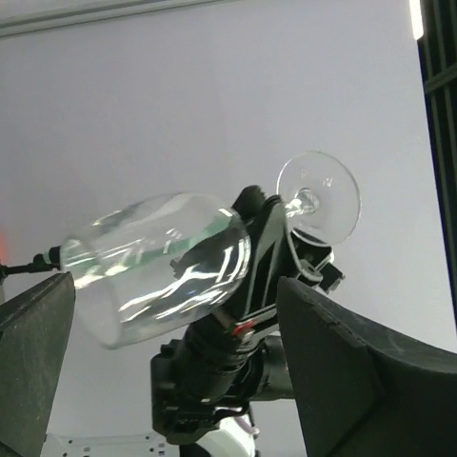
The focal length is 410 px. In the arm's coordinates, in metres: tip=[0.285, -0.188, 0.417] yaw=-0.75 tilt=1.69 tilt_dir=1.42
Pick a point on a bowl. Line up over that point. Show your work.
Bowl: at (158, 262)
Going straight down, the gripper lands: left of the image
Gap right in the image ≈ 0.005 m
Gap up in the image ≈ 0.035 m
Image right, in the arm's axes = (cos(yaw), sin(yaw)) = (cos(-0.75), sin(-0.75)) = (0.732, -0.682)
Image up, in the arm's axes = (-sin(yaw), cos(yaw)) = (0.682, 0.732)
Move = gap right · image right + gap up · image up = 0.005 · (0.732, -0.682) + 0.035 · (0.682, 0.732) = (0.028, 0.022) m
New position = tip + move = (0.285, -0.188) + (0.028, 0.022) = (0.313, -0.166) m
Distance to move = √(0.028² + 0.022²) = 0.036 m
Lined up already (within 0.02 m)? 0.036 ≥ 0.02, so no
